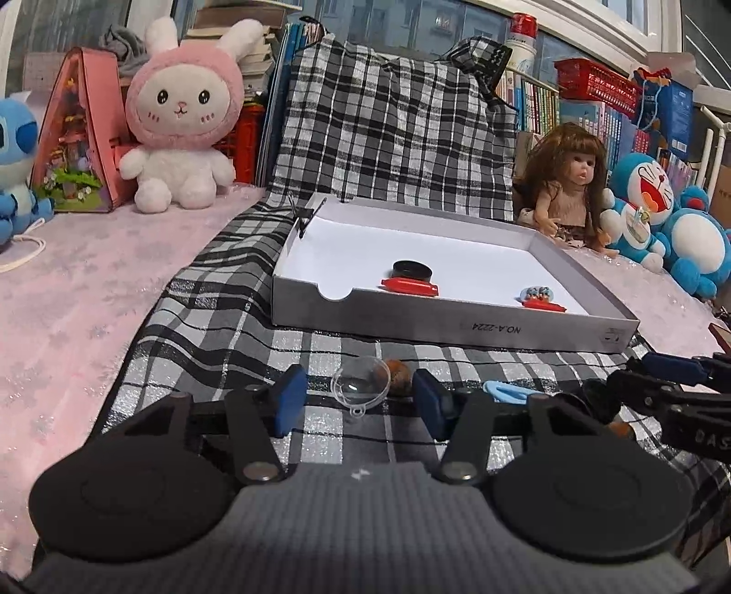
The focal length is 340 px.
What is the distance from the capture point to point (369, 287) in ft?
0.888

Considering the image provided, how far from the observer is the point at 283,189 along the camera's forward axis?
469 mm

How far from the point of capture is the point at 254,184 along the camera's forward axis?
1.716ft

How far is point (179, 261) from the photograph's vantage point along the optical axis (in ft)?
0.884

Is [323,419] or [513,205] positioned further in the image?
[513,205]

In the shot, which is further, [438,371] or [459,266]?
[459,266]

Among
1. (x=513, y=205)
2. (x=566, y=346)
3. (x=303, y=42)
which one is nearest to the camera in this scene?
(x=566, y=346)

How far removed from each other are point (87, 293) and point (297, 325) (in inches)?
6.91

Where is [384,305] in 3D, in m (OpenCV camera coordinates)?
(0.014, 0.009, 0.204)

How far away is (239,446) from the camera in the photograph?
0.223 feet

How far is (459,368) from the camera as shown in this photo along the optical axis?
0.652ft

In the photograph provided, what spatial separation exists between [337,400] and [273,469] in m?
0.106

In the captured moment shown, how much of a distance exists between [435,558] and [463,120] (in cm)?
58.1

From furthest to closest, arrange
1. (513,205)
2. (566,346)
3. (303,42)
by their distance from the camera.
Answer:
(513,205) → (303,42) → (566,346)

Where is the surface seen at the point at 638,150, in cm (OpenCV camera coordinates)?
(67.1, -34.1, 56.9)

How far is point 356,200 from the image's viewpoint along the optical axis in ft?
1.310

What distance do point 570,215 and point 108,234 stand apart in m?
0.694

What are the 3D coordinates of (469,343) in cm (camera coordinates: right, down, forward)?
(7.3, 3.5, 21.9)

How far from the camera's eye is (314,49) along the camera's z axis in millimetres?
427

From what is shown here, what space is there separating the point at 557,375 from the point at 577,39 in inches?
36.61

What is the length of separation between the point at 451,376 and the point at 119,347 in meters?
0.201

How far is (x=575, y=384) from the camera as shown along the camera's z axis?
19.4 centimetres

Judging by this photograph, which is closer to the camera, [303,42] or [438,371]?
[438,371]
